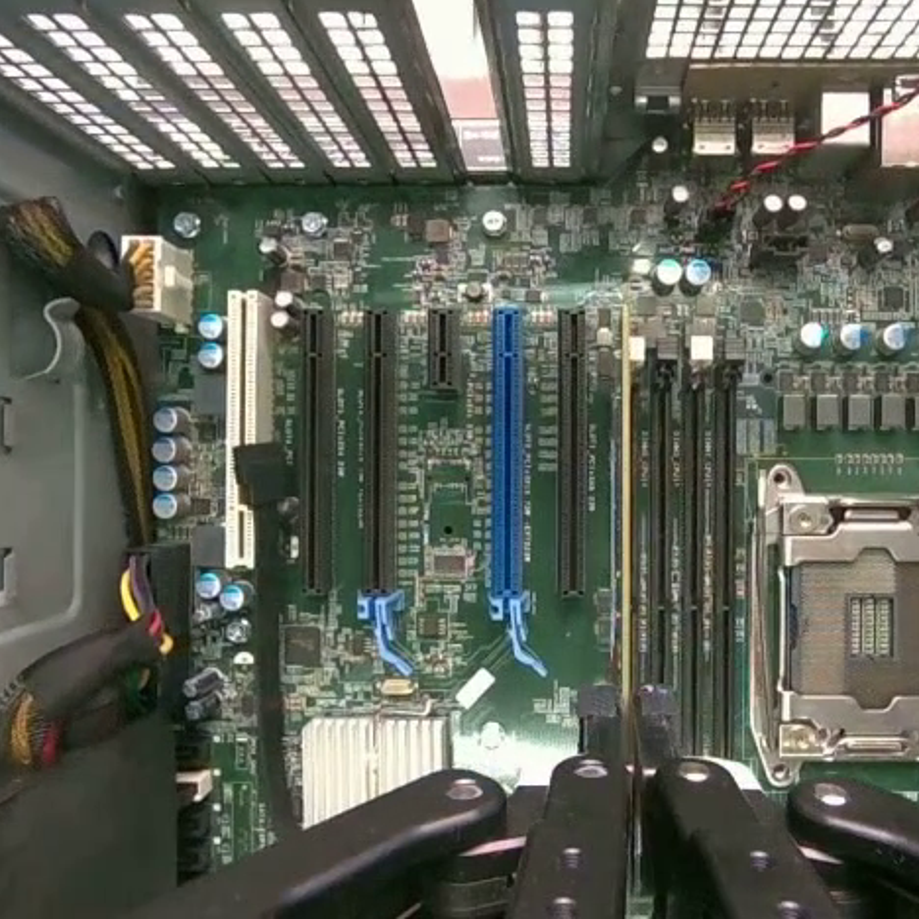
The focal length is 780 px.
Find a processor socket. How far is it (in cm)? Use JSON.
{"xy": [868, 586], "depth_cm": 24.7}
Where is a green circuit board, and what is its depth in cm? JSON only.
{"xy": [407, 256], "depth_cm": 25.3}
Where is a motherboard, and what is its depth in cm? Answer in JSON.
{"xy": [503, 452], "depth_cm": 24.3}
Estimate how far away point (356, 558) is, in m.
0.252
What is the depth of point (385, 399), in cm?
24.9
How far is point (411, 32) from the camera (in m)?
0.165
